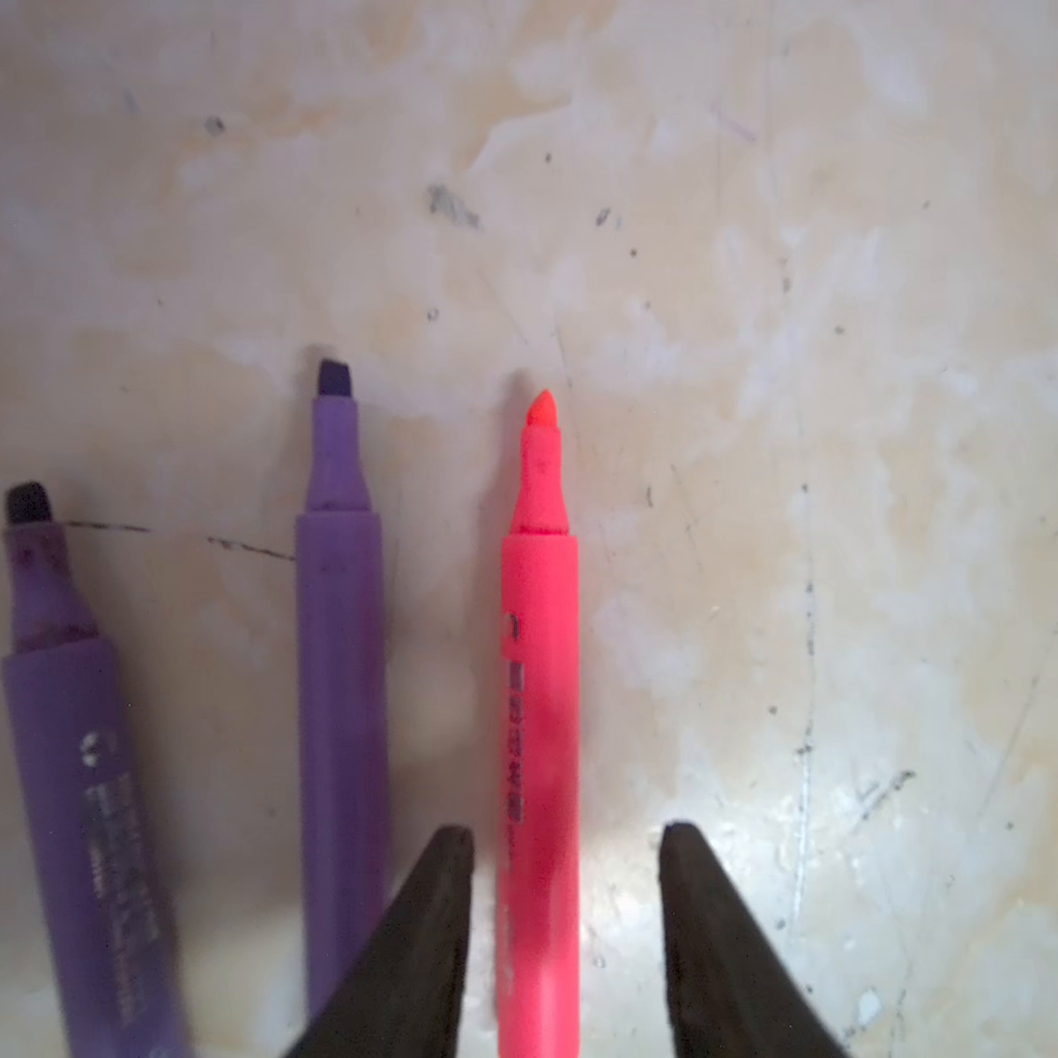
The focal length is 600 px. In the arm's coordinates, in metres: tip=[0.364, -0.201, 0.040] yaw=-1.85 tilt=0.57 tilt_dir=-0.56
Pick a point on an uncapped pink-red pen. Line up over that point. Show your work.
Uncapped pink-red pen: at (536, 687)
Where the gripper would land: (548, 824)
Error right in the picture ≈ -0.002 m
Error up in the picture ≈ 0.023 m
Picture right, in the arm's axes = (cos(yaw), sin(yaw)) = (cos(-1.85), sin(-1.85)) = (-0.276, -0.961)
Picture up, in the arm's axes = (-sin(yaw), cos(yaw)) = (0.961, -0.276)
Move = error right × picture right + error up × picture up = -0.002 × (-0.276, -0.961) + 0.023 × (0.961, -0.276) = (0.023, -0.004) m
Target = tip + move = (0.364, -0.201) + (0.023, -0.004) = (0.387, -0.205) m
Length of the move = √(0.023² + (-0.004)²) = 0.023 m
Already lined up (within 0.02 m)? 0.023 ≥ 0.02, so no
